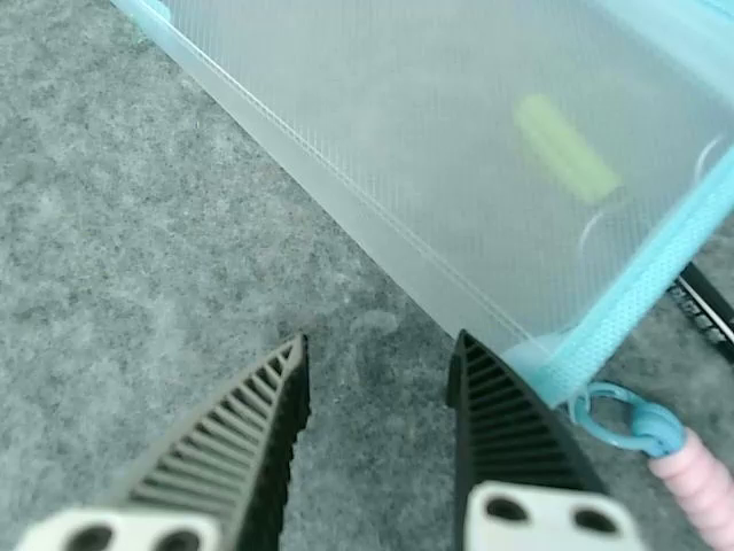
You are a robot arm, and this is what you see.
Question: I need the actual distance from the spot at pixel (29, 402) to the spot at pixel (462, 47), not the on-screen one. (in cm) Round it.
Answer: 18 centimetres

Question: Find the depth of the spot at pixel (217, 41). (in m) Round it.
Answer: 0.19 metres

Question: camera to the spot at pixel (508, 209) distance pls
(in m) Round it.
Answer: 0.16 metres

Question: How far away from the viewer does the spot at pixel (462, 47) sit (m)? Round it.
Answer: 0.18 metres

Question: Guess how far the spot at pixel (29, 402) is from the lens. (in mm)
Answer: 154 millimetres

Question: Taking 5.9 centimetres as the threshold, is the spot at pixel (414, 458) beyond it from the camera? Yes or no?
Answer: yes

